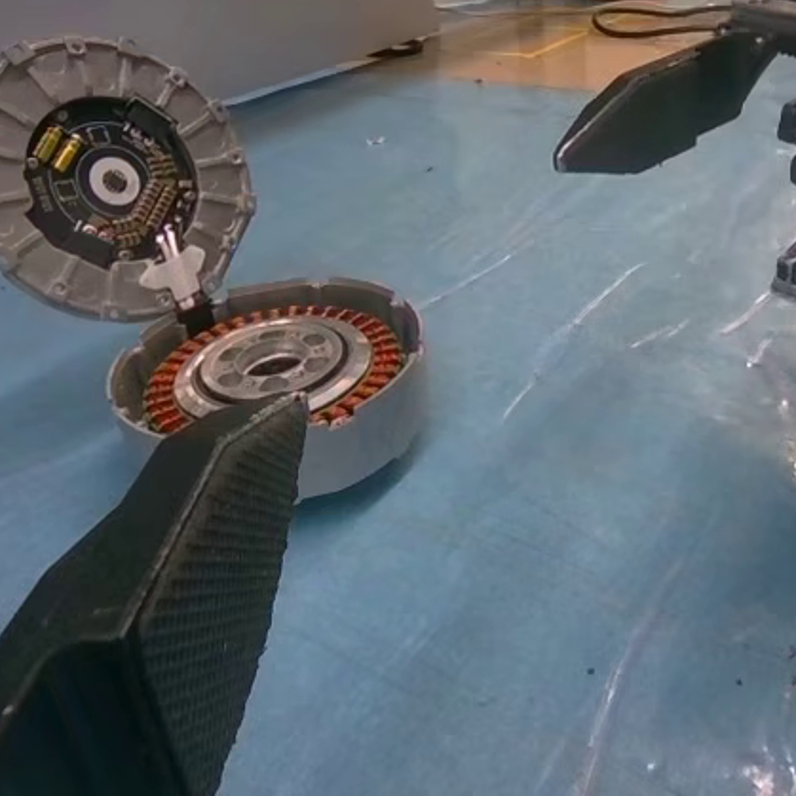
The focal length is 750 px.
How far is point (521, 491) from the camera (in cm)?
23.0
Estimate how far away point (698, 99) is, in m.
0.213
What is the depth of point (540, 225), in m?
0.399
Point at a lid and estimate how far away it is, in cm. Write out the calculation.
Location: (86, 151)
Edges: (36, 293), (168, 67)
Size in pixels = sqrt((168 - 36)^2 + (293 - 67)^2) = 262 px
Physical size: about 7.2 cm
Distance from the camera = focal length * physical size / size in pixels = 750 * 7.2 / 262 = 20.6 cm
